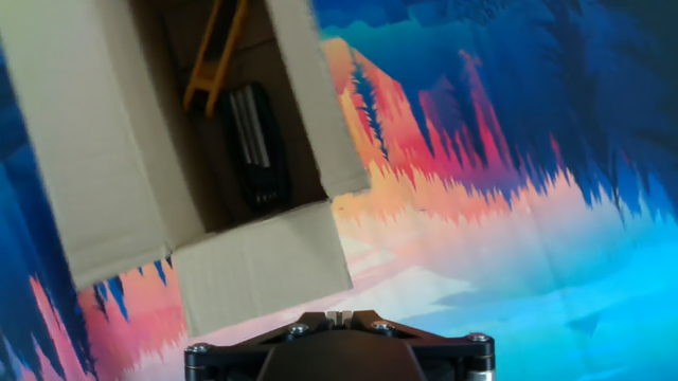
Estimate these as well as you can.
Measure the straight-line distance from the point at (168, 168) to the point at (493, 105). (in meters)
0.290 m.
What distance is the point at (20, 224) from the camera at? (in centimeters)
43.7 cm.
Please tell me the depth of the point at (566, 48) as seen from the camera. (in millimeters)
445 mm.
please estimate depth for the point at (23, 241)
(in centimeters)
43.8 cm.
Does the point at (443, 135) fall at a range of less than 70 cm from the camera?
Yep.
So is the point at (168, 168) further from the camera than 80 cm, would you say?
Nope.
